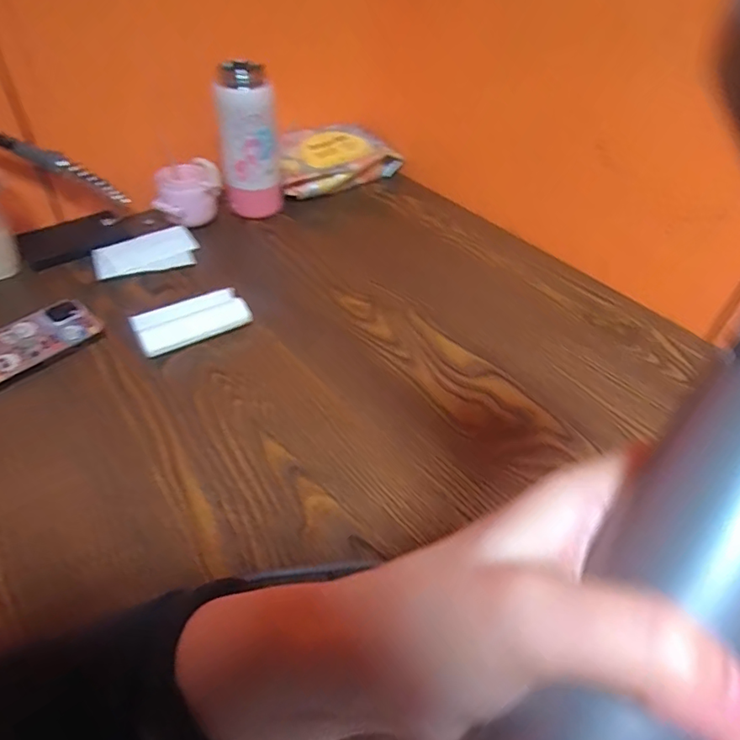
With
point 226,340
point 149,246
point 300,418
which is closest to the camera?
point 300,418

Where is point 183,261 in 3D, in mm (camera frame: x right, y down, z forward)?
(-222, -129, 618)

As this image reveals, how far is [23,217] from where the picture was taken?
59.9 cm

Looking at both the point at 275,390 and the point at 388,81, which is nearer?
the point at 275,390

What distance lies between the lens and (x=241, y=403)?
0.465 metres

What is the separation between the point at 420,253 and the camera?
0.748 metres

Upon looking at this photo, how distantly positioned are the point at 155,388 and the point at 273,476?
152 millimetres

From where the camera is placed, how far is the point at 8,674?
23.2 cm

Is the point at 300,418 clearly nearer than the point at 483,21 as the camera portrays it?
Yes

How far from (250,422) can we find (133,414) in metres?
0.104

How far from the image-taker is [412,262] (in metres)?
0.753

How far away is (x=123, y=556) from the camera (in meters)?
0.366

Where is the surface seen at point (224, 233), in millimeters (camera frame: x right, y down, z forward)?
(-183, -173, 656)

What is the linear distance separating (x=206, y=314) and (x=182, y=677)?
38.8 centimetres

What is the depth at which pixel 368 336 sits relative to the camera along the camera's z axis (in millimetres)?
532

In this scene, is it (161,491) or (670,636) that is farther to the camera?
(161,491)

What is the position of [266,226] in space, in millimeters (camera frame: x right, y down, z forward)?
(-134, -185, 671)

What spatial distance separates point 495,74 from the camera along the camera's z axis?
2.659ft

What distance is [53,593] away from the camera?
1.146 ft

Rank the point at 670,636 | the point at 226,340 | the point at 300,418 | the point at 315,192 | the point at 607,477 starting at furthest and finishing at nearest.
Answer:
1. the point at 315,192
2. the point at 226,340
3. the point at 300,418
4. the point at 607,477
5. the point at 670,636

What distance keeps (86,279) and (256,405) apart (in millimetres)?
274

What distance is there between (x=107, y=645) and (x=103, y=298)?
1.306ft

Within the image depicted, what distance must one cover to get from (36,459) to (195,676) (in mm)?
316
